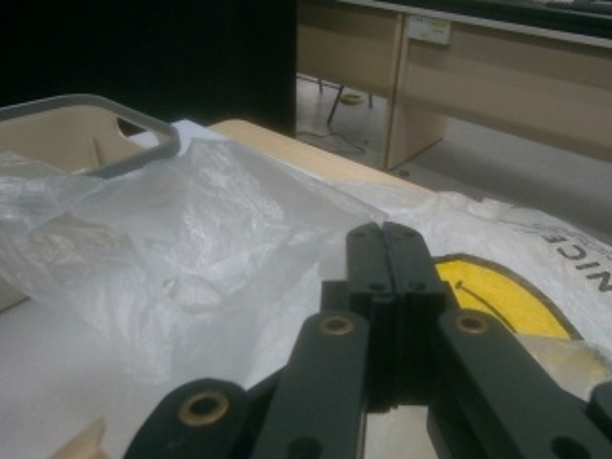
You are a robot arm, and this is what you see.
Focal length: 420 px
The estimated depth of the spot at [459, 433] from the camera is 2.4 in.
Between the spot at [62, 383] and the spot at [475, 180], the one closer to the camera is the spot at [62, 383].
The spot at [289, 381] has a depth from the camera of 2.2 in.
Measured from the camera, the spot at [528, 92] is 56.8 in away.
